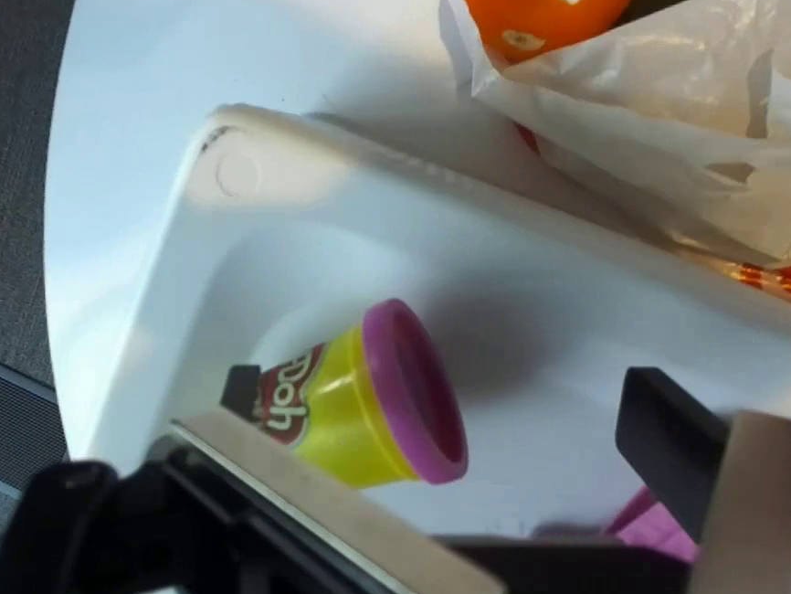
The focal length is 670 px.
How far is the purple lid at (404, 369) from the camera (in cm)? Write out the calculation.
True size ≈ 4.7 cm
Edge pixels: (378, 303), (449, 481)
Size in the image = sqrt((449 - 378)^2 + (481 - 303)^2) = 192 px
Depth = focal length * true size / size in the image = 670 * 4.7 / 192 = 16.4 cm
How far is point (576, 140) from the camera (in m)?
0.254
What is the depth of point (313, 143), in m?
0.188
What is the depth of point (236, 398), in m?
0.136
